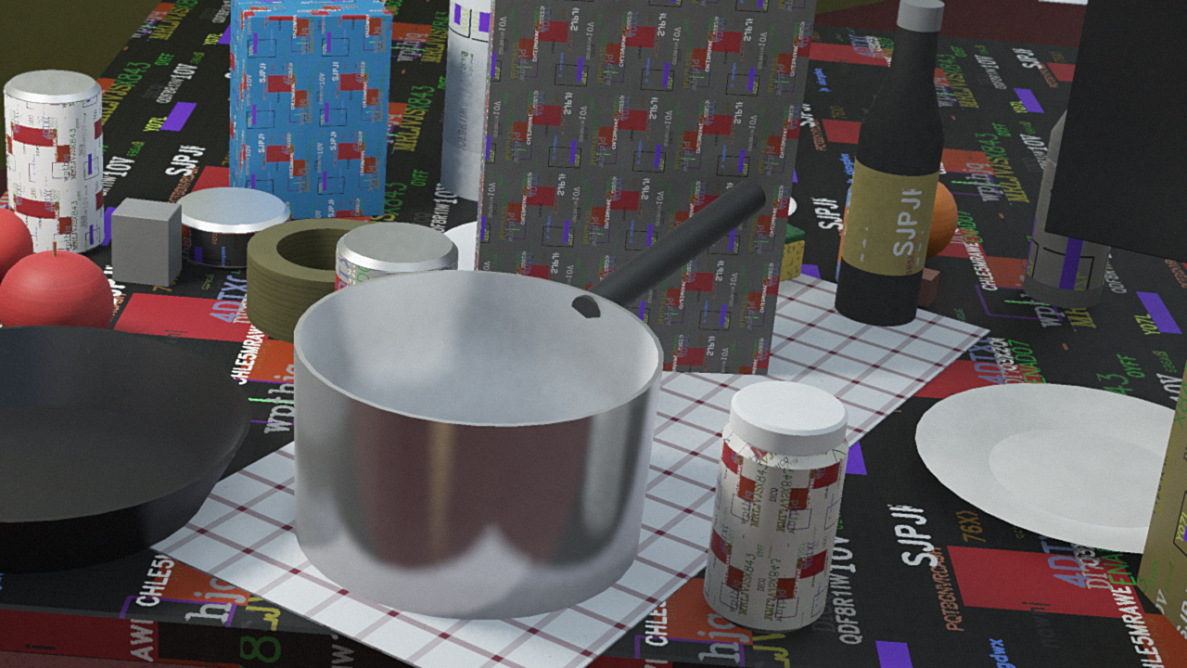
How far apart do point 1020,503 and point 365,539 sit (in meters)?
0.406

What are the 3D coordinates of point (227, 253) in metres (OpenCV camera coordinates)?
(-0.261, -0.057, 1.428)

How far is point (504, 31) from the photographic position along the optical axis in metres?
1.234

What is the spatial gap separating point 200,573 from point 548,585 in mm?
186

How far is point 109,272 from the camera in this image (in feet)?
4.651

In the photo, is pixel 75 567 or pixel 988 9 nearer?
pixel 75 567

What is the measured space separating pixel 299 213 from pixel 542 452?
58.6cm

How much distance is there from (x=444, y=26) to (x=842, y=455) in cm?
113.8

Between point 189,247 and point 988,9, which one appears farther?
point 988,9

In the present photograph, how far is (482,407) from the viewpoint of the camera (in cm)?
120.5

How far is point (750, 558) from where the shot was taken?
103.5 centimetres

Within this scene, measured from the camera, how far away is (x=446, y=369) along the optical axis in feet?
3.915

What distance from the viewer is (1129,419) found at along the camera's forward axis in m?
1.311

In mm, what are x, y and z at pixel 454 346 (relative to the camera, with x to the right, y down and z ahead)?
(-82, 7, 1188)

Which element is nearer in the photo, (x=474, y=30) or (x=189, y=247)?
(x=189, y=247)

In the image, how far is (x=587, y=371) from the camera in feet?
3.843

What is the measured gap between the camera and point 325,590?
105.7cm
